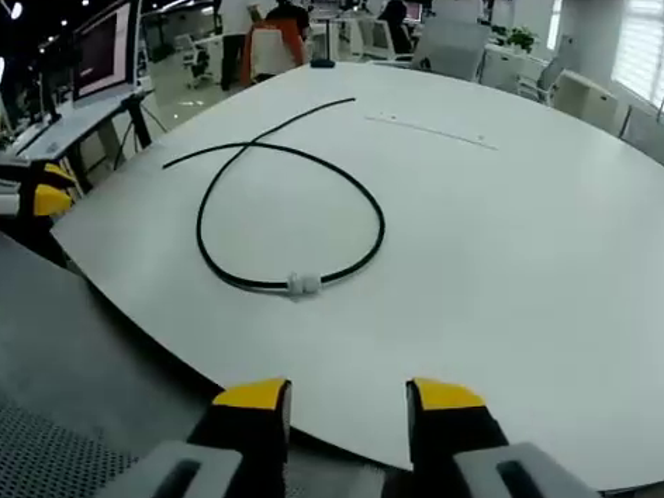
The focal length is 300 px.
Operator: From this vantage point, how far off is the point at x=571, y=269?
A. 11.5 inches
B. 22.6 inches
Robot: A
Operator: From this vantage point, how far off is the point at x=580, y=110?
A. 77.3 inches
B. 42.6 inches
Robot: A
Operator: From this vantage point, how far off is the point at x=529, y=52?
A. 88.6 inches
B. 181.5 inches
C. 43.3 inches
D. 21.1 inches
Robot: A
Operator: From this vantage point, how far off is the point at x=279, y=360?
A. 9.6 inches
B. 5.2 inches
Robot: A
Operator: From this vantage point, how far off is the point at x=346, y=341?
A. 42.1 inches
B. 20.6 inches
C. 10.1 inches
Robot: C
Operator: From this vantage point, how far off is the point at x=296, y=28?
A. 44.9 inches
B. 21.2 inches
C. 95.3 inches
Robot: C
